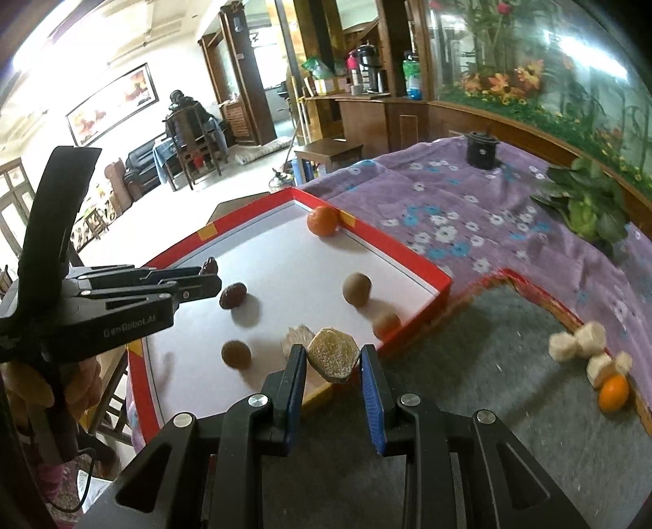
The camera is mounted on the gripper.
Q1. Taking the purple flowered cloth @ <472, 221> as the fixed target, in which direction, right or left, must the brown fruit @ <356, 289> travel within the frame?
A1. right

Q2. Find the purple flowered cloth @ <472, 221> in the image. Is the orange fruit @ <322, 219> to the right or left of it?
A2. left

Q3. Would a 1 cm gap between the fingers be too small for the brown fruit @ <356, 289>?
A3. yes

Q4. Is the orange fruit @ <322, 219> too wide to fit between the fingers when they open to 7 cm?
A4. no

